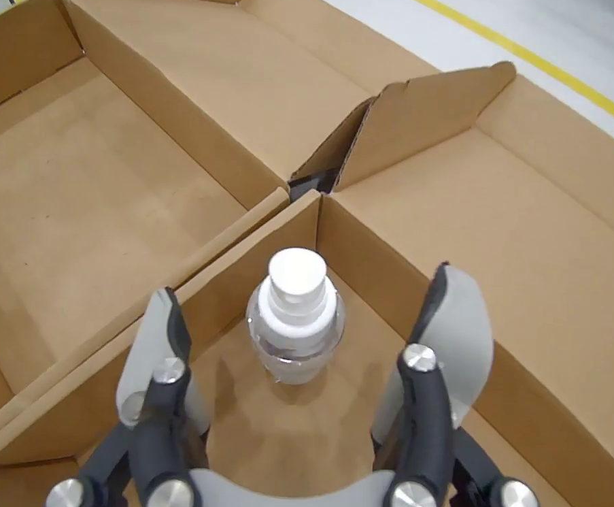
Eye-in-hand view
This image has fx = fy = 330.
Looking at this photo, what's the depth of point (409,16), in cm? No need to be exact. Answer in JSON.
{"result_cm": 153}
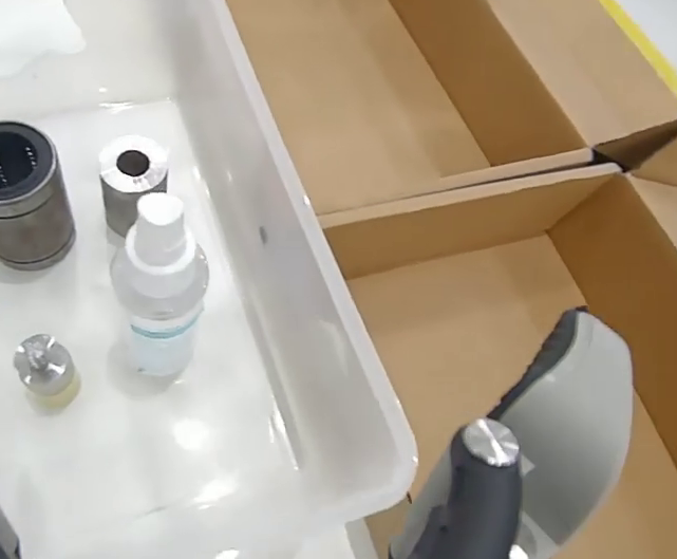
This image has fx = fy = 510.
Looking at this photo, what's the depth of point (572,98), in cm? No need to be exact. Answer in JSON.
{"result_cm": 38}
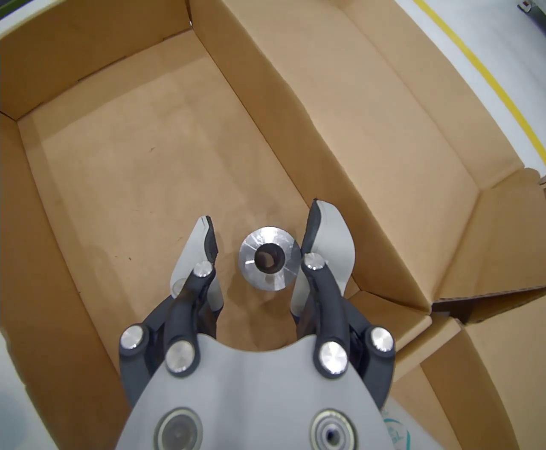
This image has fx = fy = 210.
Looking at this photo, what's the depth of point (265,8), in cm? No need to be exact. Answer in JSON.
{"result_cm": 15}
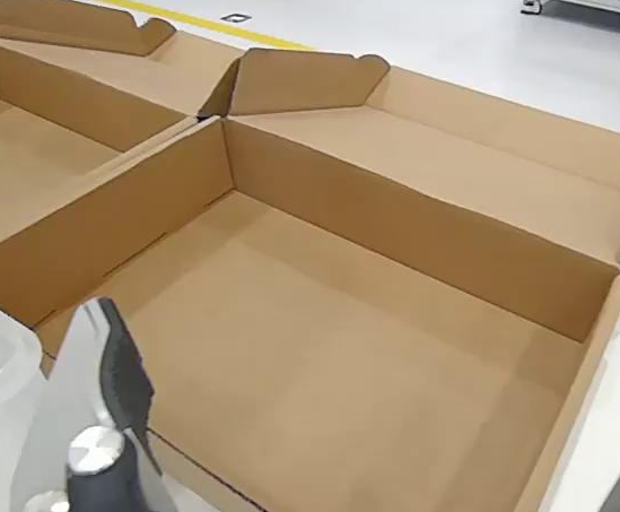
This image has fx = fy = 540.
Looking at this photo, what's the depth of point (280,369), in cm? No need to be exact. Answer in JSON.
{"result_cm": 34}
